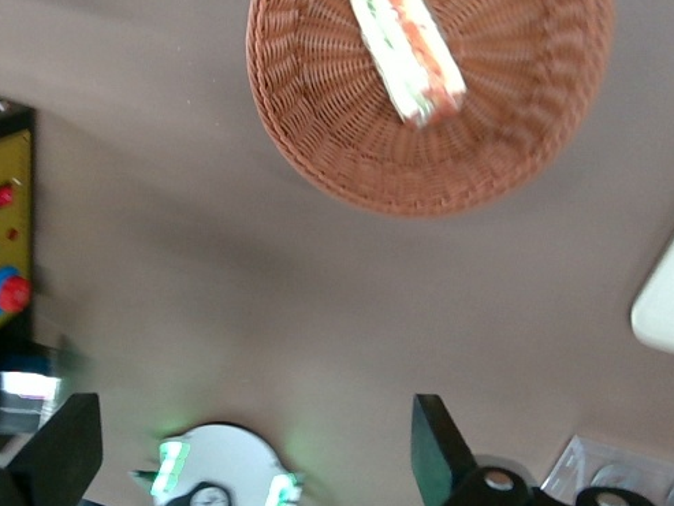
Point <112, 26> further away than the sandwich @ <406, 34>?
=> yes
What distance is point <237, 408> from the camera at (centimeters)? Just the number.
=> 71.2
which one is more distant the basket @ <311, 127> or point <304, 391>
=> point <304, 391>
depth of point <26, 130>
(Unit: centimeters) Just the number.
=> 55.0
